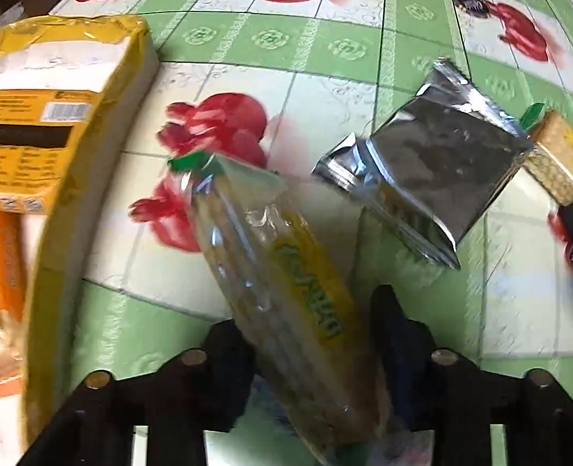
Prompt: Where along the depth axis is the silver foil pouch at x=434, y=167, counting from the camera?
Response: Estimated at 0.120 meters.

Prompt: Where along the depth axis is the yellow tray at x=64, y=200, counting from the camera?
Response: Estimated at 0.112 meters.

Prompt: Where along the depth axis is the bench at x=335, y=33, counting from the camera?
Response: Estimated at 0.183 meters.

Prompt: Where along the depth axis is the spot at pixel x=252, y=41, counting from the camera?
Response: Estimated at 0.181 meters.

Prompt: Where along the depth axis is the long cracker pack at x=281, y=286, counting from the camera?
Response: Estimated at 0.093 meters.

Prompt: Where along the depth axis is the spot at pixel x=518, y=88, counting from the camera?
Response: Estimated at 0.168 meters.

